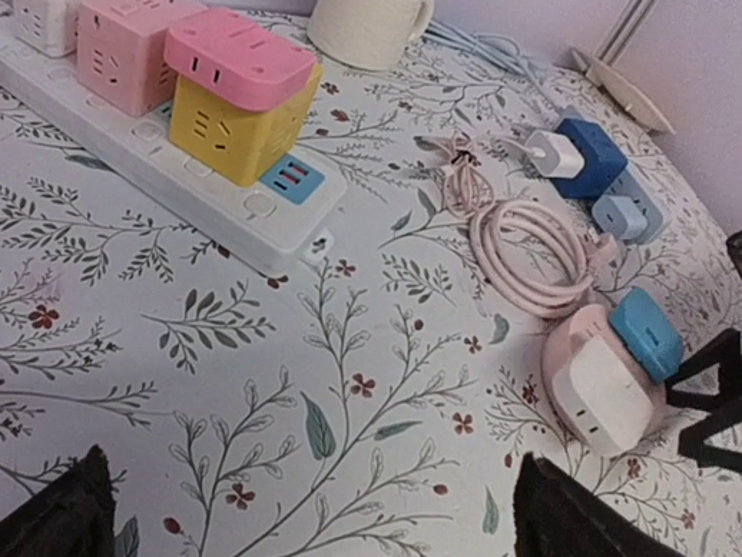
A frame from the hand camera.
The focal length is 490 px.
Q: If you faced the camera, which of your ears, left or right, would be nearer to the white plug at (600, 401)?
A: left
Q: Suppose the white plug moved straight down the image without any sideways drift. Would it end up in the right half of the frame?
A: yes
